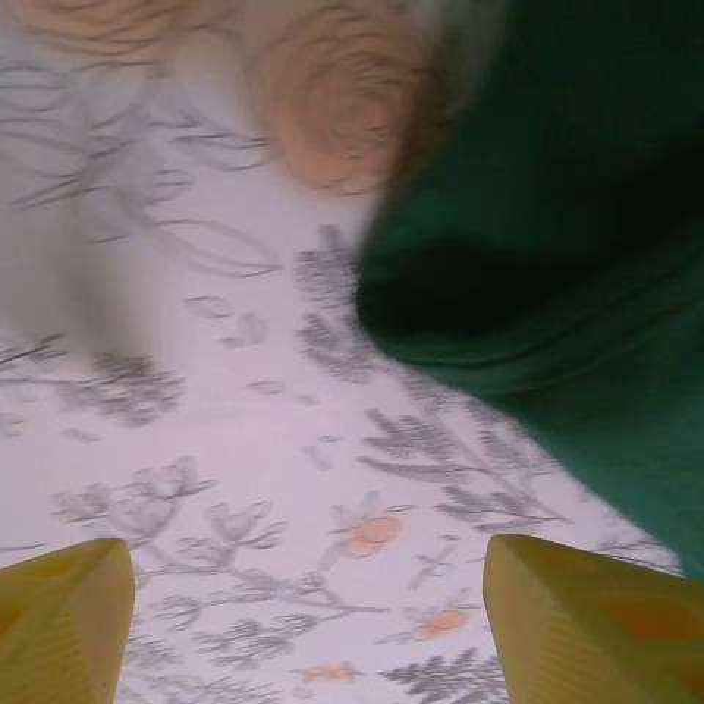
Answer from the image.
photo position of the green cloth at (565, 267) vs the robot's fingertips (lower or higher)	higher
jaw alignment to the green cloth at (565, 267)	right by 41 mm and up by 44 mm
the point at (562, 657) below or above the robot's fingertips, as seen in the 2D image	below
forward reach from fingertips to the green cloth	19 mm
